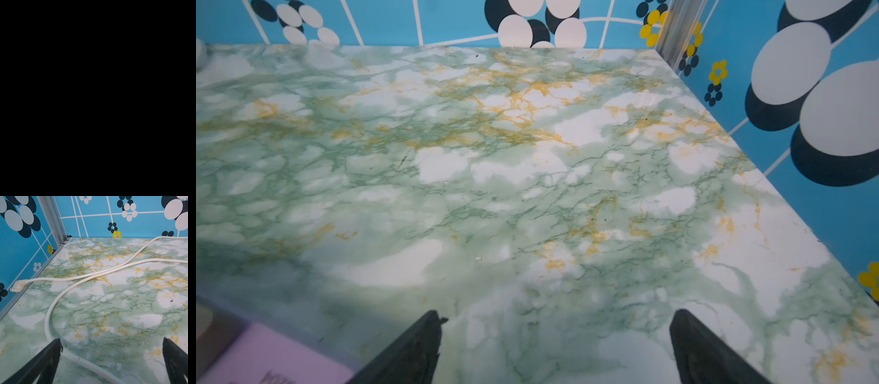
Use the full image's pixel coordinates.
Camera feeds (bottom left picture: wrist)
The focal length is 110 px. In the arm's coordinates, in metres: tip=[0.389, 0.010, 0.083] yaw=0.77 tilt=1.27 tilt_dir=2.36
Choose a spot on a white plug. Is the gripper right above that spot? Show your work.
White plug: at (18, 285)
Spot straight below the gripper: (112, 364)
Offset right in the picture ≈ -0.242 m
Offset up in the picture ≈ 0.165 m
Picture right, in the arm's axes = (cos(yaw), sin(yaw)) = (cos(0.77), sin(0.77)) = (0.718, 0.696)
Picture up, in the arm's axes = (-sin(yaw), cos(yaw)) = (-0.696, 0.718)
Move = offset right * picture right + offset up * picture up = -0.242 * (0.718, 0.696) + 0.165 * (-0.696, 0.718) = (-0.289, -0.050) m
New position = tip + move = (0.389, 0.010) + (-0.289, -0.050) = (0.100, -0.040) m
Length of the move = sqrt((-0.289)^2 + (-0.050)^2) = 0.293 m
Lined up (within 0.02 m)? 0.293 >= 0.02, so no
